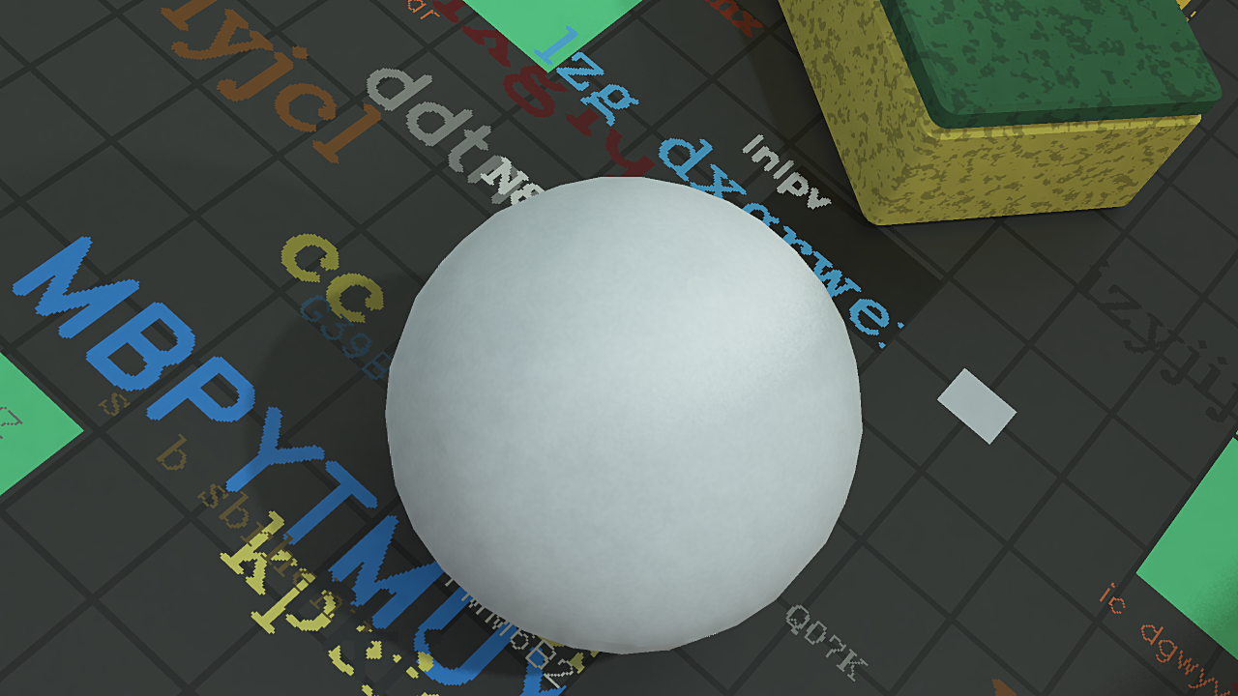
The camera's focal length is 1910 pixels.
**Which is the closer of the two, the spot at pixel (811, 7) or the ball at (624, 415)?
(A) the ball at (624, 415)
(B) the spot at pixel (811, 7)**
(A) the ball at (624, 415)

**how far away is the spot at pixel (730, 522) from the camera in this shot
(A) 0.242 metres
(B) 0.457 metres**
(A) 0.242 metres

**From where this photo was taken, how far away is the spot at pixel (1021, 509)?
(A) 0.323 metres
(B) 0.188 metres
(C) 0.557 metres**
(A) 0.323 metres

**is the spot at pixel (1102, 443) more distant from the lens than the spot at pixel (620, 385)
(A) Yes
(B) No**
(A) Yes

**I'd like to know the distance between the ball at (624, 415) and the spot at pixel (953, 16).
(A) 0.211 metres
(B) 0.126 metres**
(B) 0.126 metres

**Is it the spot at pixel (629, 340) or the spot at pixel (953, 16) that's closer to the camera?
(A) the spot at pixel (629, 340)
(B) the spot at pixel (953, 16)**
(A) the spot at pixel (629, 340)

